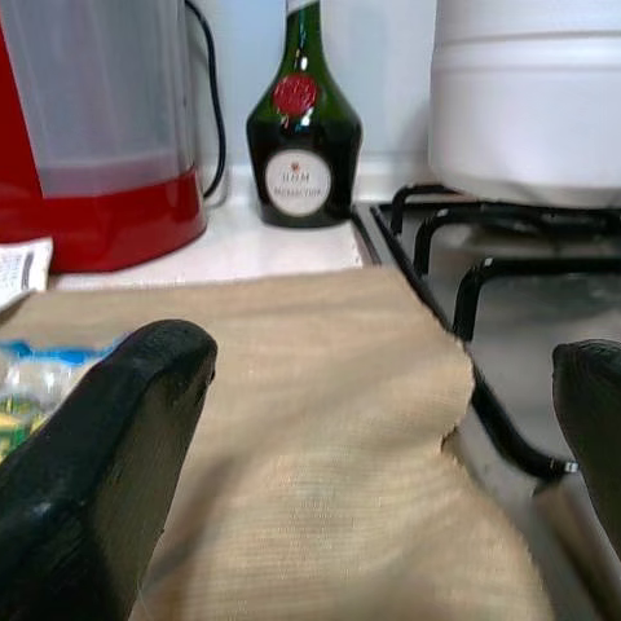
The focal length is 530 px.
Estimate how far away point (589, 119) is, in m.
0.31
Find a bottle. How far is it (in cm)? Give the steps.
Location: (304, 130)
Endpoints: (251, 113), (356, 113)
Apparent span = 356 − 251 = 105 px
Physical span ≈ 8.9 cm
Depth = focal length × physical span / apparent span = 530 × 8.9 / 105 = 44.9 cm
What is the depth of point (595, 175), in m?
0.32
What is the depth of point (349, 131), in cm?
44.5
